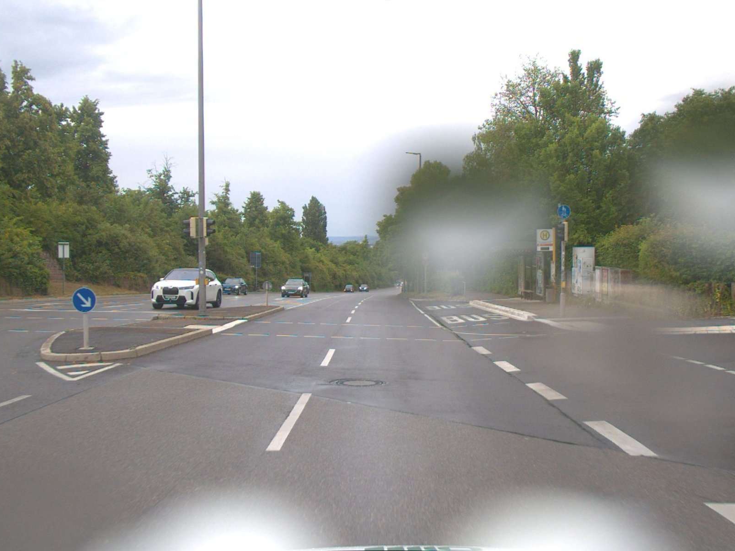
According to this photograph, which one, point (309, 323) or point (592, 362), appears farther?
point (309, 323)

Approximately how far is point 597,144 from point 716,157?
15.8 ft

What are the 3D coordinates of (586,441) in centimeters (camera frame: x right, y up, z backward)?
(213, -154, -719)

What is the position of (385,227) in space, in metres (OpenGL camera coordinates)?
(1.44, 3.70, -59.40)

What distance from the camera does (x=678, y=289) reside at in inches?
813

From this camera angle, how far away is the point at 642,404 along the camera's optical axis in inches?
348

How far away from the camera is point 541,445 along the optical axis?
270 inches

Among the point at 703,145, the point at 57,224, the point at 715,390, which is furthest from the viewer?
the point at 57,224

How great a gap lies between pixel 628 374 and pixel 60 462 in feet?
27.0

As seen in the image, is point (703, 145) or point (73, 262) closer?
point (703, 145)

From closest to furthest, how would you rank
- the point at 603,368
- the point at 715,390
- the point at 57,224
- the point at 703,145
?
1. the point at 715,390
2. the point at 603,368
3. the point at 703,145
4. the point at 57,224

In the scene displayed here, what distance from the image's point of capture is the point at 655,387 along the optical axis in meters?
9.94

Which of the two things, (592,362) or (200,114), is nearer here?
(592,362)

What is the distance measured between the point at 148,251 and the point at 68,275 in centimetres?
678

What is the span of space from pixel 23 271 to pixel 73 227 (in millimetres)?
12918

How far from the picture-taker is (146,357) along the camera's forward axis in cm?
1311

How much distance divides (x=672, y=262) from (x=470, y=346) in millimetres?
7859

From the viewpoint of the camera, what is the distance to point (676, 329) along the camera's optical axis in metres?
17.3

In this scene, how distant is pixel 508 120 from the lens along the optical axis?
39001mm

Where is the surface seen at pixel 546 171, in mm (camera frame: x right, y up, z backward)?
(7951, 4408, -32741)

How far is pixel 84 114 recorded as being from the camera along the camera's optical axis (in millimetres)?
79883

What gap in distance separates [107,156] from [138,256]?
104ft

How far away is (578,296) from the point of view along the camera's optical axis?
102ft
